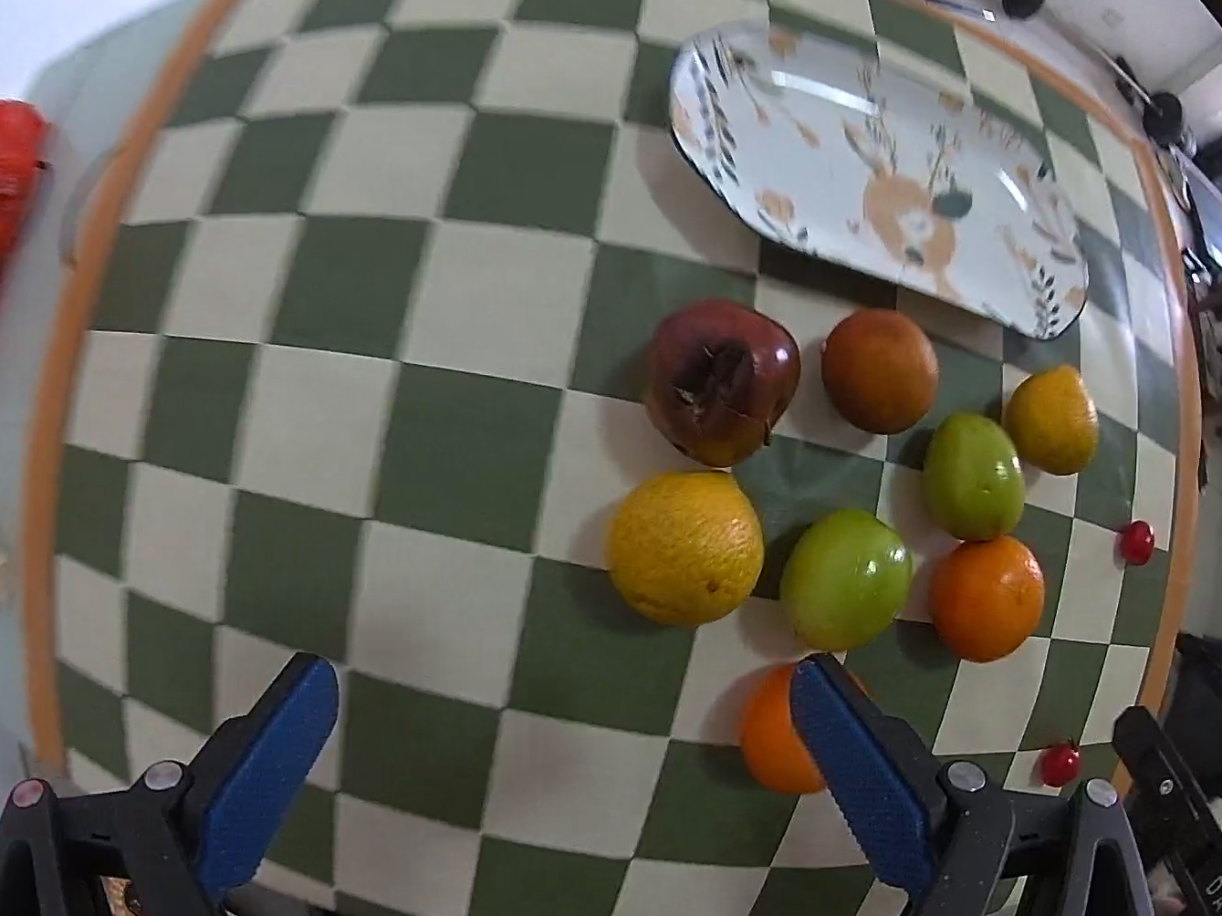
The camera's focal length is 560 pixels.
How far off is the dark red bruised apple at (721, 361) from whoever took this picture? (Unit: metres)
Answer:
0.182 m
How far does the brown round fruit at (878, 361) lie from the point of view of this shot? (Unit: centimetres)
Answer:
19.4 cm
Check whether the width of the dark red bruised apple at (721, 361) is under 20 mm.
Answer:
No
